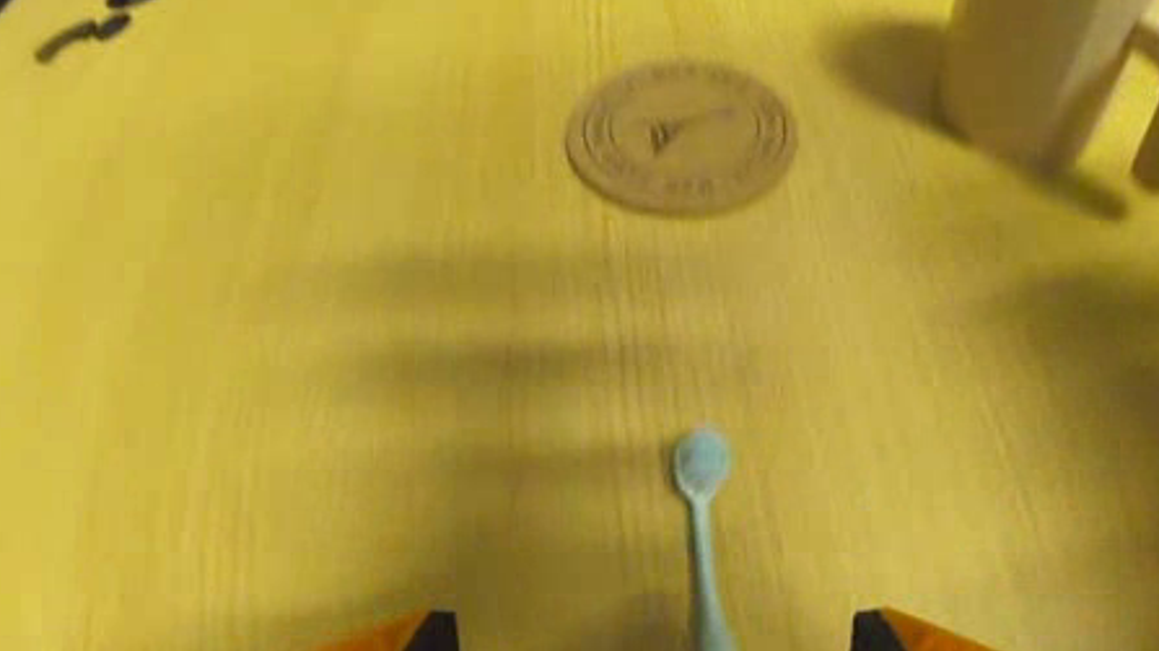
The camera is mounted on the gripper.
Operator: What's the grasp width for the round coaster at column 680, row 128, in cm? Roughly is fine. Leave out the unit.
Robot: 9
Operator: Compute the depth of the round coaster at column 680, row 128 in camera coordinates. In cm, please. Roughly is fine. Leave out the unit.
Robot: 34
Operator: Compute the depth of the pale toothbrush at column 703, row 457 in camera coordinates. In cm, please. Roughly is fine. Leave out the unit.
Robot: 24
